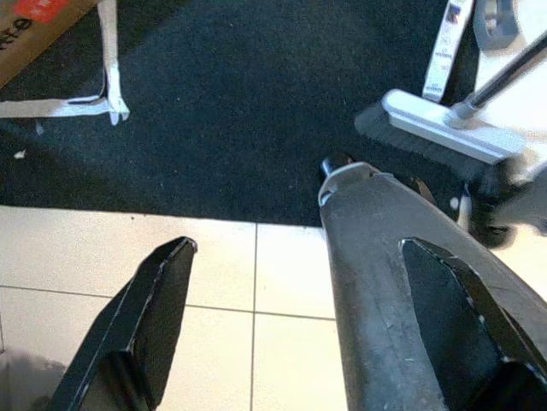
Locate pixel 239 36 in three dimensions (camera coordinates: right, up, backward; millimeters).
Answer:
(-62, 287, -600)

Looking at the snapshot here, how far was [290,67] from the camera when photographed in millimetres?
598

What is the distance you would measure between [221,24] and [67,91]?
1.038 ft

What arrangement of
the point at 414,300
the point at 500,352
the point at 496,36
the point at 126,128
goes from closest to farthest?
the point at 500,352
the point at 414,300
the point at 496,36
the point at 126,128

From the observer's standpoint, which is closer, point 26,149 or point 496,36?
point 496,36

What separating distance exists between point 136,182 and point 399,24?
0.543 m

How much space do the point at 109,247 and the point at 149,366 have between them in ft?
2.258

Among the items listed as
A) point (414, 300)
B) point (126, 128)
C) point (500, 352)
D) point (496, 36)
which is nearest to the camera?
point (500, 352)

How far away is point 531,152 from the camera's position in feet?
1.874

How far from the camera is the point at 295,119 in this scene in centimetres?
60.9

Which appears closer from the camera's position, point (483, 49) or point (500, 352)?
point (500, 352)

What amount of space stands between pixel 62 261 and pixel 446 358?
796mm

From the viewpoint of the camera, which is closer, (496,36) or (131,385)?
(131,385)

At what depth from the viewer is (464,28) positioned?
21.57 inches

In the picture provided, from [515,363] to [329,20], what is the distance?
61.8 centimetres

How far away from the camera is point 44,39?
0.609m

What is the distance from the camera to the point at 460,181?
0.596m

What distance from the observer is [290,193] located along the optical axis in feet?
2.061

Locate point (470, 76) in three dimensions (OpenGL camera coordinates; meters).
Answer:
(0.321, 0.207, -0.570)

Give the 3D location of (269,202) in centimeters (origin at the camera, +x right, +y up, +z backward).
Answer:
(-1.1, 0.0, -63.5)

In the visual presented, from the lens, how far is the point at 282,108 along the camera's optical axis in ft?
1.998

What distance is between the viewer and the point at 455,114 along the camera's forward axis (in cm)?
51.8

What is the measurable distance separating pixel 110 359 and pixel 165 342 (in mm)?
21
